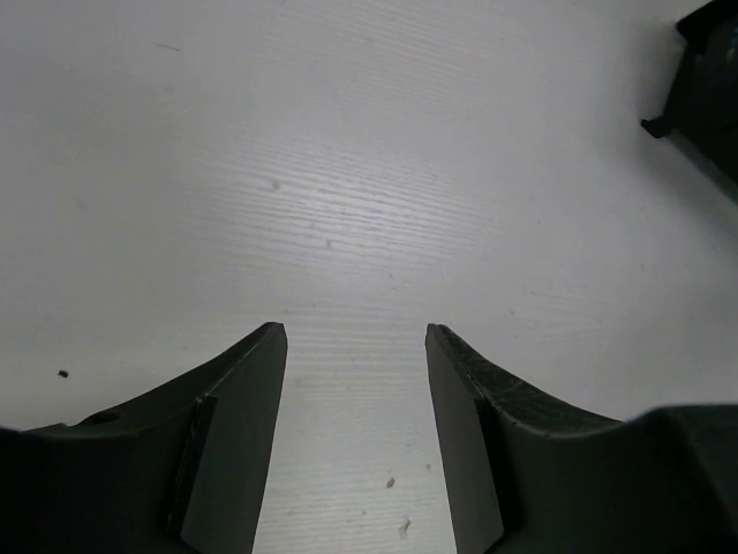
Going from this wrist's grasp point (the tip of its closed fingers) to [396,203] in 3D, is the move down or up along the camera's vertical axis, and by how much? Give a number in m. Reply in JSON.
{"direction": "up", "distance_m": 0.062}

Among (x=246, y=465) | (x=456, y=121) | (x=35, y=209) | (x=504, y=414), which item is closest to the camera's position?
(x=504, y=414)

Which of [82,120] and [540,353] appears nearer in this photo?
[82,120]

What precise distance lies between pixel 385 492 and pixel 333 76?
0.759 feet

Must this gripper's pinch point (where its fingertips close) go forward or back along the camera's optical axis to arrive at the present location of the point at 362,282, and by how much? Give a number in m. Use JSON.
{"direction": "forward", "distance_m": 0.100}

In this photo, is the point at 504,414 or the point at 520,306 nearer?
the point at 504,414

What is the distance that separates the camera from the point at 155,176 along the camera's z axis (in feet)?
0.699

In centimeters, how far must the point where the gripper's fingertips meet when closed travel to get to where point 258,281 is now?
9.6

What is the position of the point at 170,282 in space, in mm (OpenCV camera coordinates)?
(-96, -1, 213)

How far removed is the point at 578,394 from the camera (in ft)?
0.990

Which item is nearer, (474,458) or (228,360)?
(474,458)

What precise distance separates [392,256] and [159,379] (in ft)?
0.441

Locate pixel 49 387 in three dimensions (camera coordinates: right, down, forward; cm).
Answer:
(-14.0, 4.5, 19.3)

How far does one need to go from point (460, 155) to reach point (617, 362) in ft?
0.605

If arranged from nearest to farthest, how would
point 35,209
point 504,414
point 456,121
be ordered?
point 504,414, point 35,209, point 456,121

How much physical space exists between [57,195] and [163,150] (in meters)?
0.050

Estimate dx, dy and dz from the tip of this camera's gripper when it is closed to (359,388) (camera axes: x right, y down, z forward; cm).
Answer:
(-0.1, 4.1, 9.5)

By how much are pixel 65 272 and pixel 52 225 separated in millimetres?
21

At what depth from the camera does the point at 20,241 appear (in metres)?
0.192

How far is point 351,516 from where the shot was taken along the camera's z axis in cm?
23.9

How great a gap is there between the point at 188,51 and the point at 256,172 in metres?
0.067

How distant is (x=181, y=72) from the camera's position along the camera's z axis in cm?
22.0

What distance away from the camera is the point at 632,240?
12.99 inches

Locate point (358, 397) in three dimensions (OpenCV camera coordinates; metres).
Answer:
(-0.008, 0.062, 0.244)

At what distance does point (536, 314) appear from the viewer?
0.293 m

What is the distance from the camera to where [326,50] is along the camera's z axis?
24.9 centimetres

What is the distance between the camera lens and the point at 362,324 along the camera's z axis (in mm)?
248
